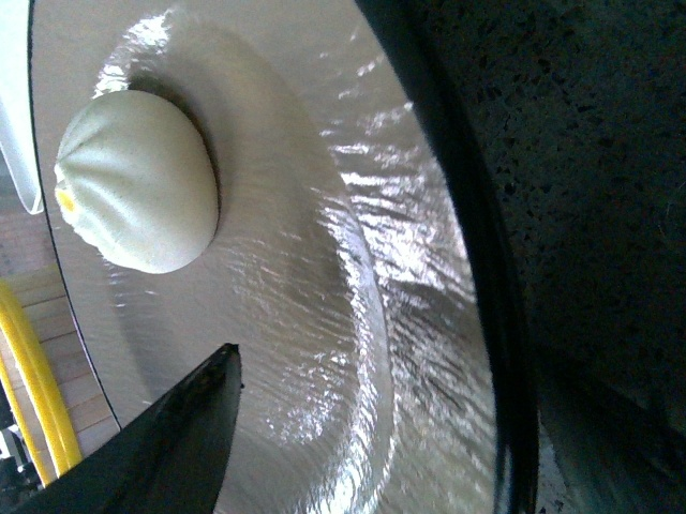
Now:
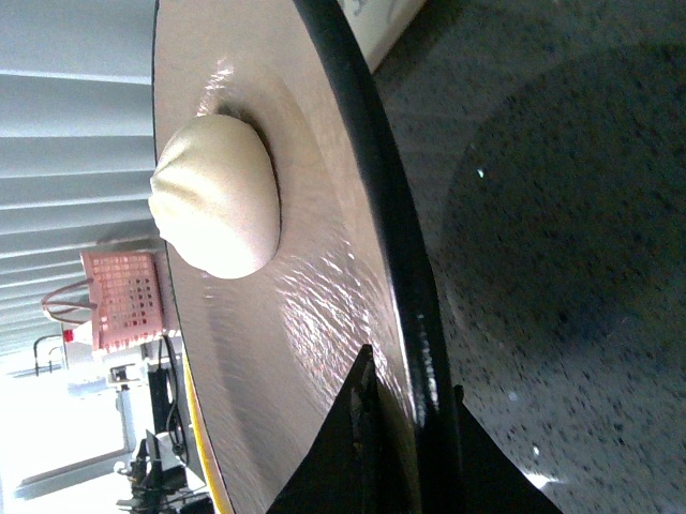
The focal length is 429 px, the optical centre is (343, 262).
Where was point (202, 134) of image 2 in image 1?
moved
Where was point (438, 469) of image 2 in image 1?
on the gripper
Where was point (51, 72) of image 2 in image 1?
out of view
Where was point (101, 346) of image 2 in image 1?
out of view
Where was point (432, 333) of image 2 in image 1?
on the gripper
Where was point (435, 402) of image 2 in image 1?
on the gripper
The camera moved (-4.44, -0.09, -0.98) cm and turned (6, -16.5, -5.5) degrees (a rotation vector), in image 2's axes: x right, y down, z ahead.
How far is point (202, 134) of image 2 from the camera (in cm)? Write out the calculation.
Same point in image 1: it moved, so can't triangulate
Depth ≈ 14.5 cm
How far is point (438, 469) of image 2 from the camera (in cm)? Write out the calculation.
Same point in image 1: it moves with the camera, so can't triangulate
Depth ≈ 6.4 cm
